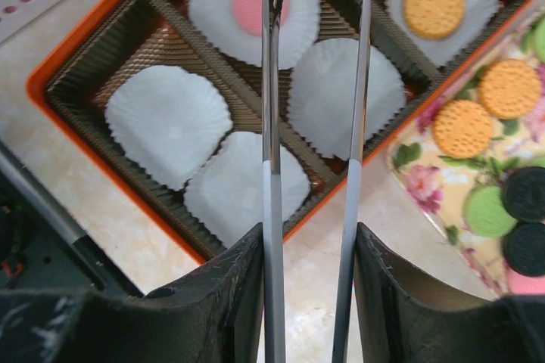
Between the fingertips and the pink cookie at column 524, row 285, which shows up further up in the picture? The fingertips.
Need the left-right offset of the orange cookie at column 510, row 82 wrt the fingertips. Right: 15.9 centimeters.
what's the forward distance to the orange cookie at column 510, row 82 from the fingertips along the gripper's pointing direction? 15.2 centimeters.
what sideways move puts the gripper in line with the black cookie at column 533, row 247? Right: 18.0 centimeters.
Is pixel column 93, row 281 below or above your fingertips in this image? Below.
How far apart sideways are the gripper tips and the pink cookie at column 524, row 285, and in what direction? Right: 18.2 centimeters.
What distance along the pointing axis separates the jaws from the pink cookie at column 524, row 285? 3.4 centimeters.
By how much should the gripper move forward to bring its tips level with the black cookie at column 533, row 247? 5.1 centimeters.
